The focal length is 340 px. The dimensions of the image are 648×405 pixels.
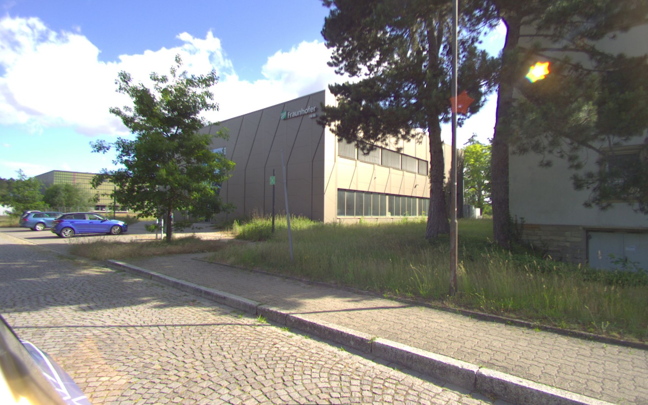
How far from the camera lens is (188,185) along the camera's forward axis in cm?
1214

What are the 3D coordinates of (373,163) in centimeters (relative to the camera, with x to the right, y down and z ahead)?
(475, -320, 2929)

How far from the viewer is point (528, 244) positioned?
15.7 metres

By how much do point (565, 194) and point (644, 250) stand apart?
335 centimetres

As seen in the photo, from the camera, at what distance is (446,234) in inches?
602

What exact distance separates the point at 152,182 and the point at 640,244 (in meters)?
19.0

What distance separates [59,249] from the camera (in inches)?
572

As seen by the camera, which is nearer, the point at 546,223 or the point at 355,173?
the point at 546,223

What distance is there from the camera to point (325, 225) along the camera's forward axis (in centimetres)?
2181

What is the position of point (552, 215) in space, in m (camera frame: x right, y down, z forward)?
(10.51, 0.63, 15.15)

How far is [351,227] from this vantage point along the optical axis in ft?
71.4

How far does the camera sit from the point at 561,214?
14925 millimetres

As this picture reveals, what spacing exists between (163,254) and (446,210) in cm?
1191

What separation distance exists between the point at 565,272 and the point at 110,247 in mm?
13555

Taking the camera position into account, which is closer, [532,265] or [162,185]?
[532,265]

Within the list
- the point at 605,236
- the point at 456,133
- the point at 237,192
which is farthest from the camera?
the point at 237,192

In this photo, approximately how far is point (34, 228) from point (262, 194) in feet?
58.6

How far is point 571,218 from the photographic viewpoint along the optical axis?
14709 millimetres

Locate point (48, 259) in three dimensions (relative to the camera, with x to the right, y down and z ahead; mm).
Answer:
(-8701, 1826, 10837)

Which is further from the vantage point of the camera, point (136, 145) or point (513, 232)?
point (513, 232)

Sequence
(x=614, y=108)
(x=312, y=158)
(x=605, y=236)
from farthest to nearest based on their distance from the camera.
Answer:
(x=312, y=158), (x=605, y=236), (x=614, y=108)

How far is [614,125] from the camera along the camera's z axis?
290 inches

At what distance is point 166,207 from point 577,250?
56.2 feet
